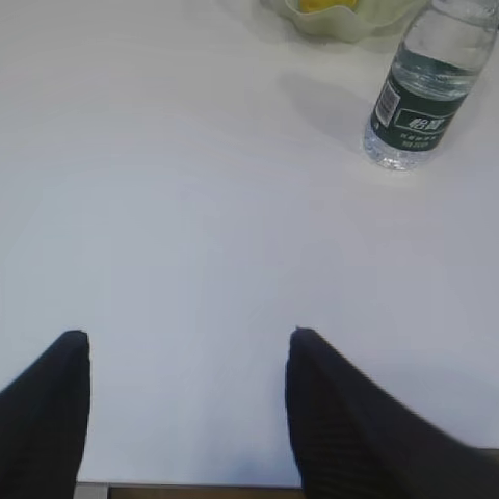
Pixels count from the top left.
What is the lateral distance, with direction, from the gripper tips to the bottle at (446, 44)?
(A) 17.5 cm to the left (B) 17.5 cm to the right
(B) 17.5 cm to the right
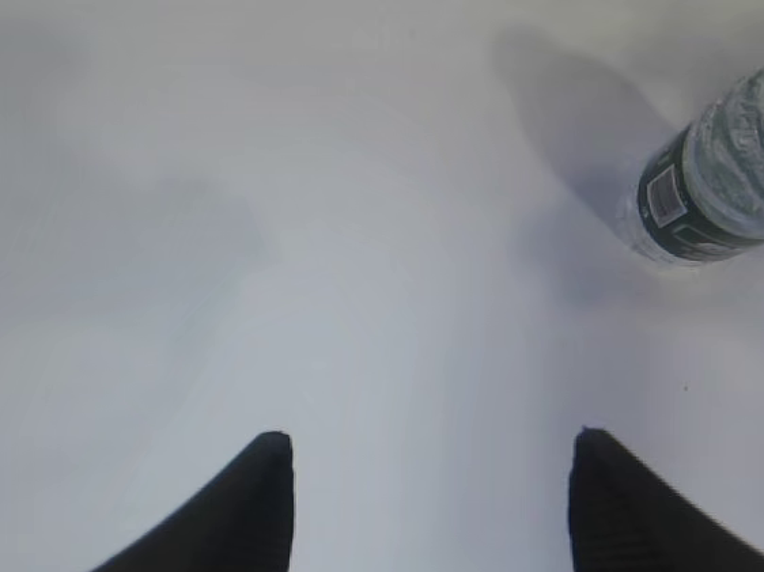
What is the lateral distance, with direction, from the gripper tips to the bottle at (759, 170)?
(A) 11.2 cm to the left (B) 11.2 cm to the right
(B) 11.2 cm to the right
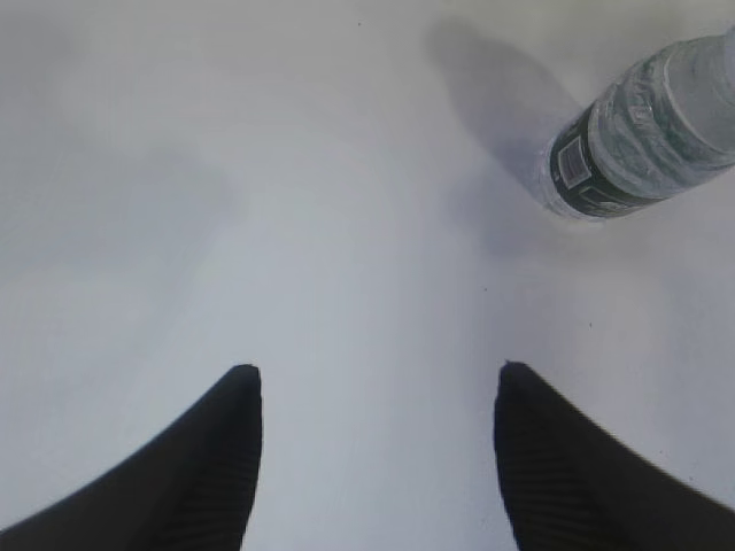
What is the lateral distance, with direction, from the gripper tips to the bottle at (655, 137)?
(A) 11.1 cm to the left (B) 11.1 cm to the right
(B) 11.1 cm to the right
